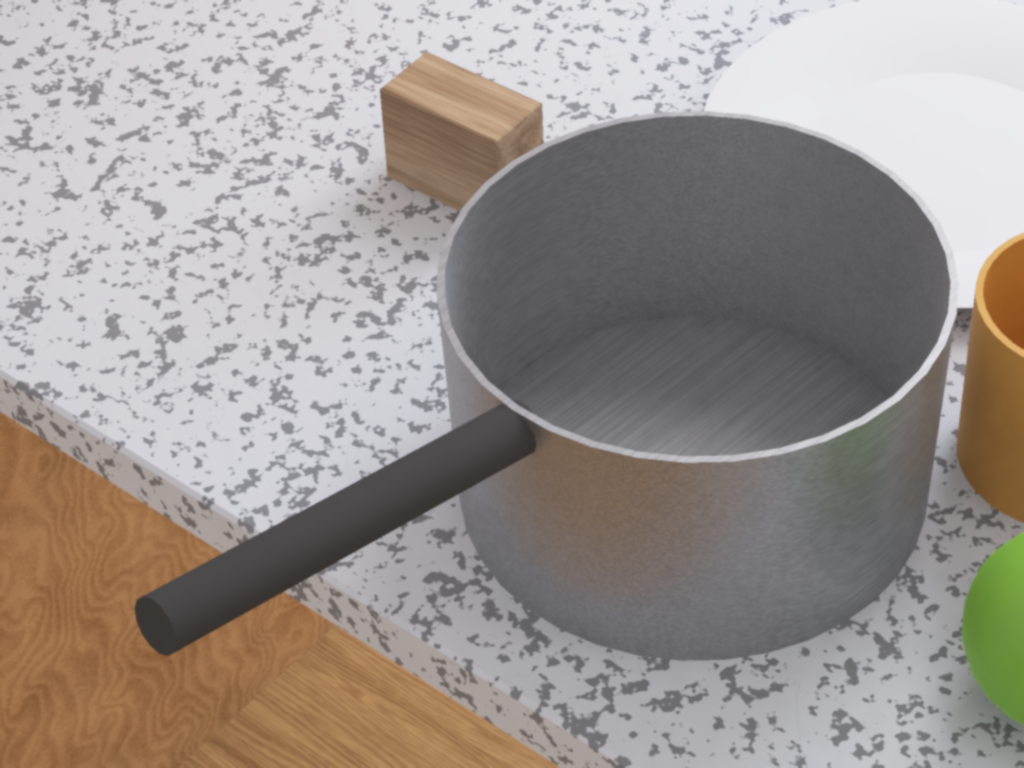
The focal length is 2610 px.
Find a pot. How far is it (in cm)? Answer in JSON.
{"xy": [667, 350], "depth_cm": 113.2}
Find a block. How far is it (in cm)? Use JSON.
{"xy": [453, 129], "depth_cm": 117.3}
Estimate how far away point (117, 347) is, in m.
1.15
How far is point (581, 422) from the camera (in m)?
1.10
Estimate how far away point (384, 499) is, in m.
0.91
